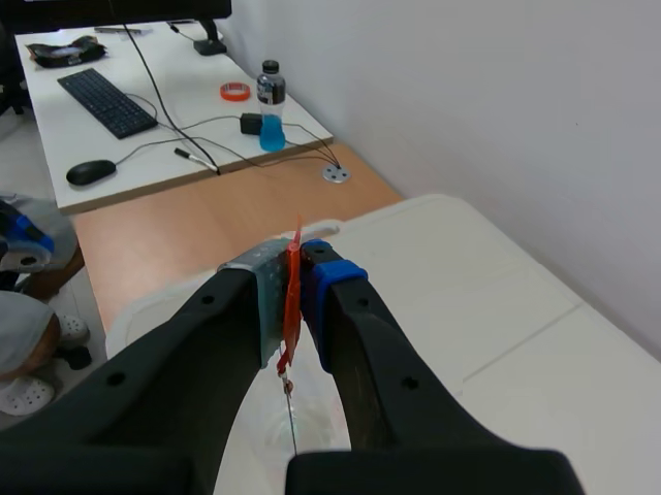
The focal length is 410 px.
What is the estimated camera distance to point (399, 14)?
80.2 cm

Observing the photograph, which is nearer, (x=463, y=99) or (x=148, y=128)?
(x=463, y=99)

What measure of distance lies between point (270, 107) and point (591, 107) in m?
0.701

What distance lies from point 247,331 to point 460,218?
0.572m

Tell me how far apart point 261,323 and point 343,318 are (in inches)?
1.10

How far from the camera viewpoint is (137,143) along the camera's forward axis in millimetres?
1045

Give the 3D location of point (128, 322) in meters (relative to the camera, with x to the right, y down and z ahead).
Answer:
(-0.233, 0.087, 0.450)

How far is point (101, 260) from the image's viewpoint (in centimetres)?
78.8

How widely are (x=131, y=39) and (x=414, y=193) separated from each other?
1200 mm

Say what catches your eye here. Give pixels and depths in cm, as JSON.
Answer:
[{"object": "black mouse", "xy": [90, 171], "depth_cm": 92.4}, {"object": "black keyboard", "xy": [106, 101], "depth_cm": 115.5}, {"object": "thin orange handle", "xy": [292, 299], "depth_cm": 12.2}]

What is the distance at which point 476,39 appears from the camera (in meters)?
0.672

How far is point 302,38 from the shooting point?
1142 millimetres

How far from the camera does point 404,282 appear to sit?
20.90 inches

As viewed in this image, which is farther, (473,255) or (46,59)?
(46,59)

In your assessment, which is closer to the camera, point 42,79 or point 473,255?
point 473,255

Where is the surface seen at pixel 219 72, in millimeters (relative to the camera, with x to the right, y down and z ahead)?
(-399, -590, 1370)

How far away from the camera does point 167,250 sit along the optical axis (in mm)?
822

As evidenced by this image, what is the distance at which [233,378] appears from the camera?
3.66 inches
